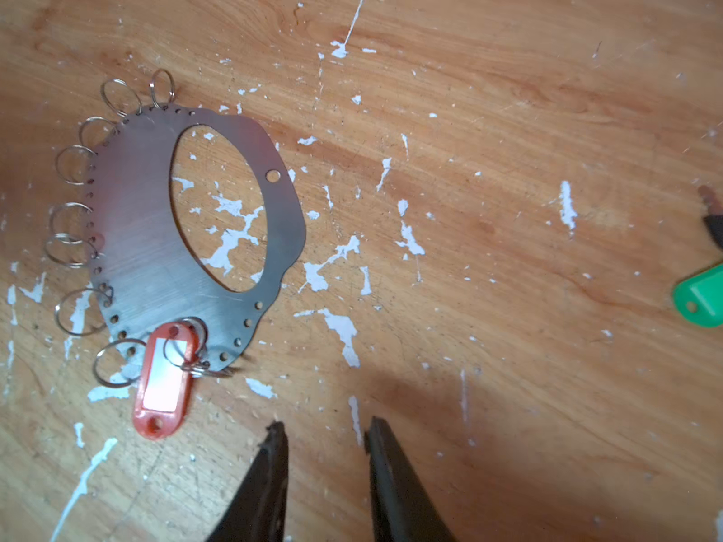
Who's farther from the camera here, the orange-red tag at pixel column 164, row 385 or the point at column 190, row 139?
The point at column 190, row 139
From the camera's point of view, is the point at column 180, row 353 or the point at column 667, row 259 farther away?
The point at column 667, row 259
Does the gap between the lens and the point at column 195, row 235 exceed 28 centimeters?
No
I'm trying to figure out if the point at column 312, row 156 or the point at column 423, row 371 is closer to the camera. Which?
The point at column 423, row 371
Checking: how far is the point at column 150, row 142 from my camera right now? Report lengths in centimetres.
18.4 centimeters
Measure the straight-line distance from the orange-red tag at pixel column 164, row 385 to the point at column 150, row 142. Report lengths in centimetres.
14.6 centimeters
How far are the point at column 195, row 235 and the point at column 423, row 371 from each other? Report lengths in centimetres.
14.1 centimeters
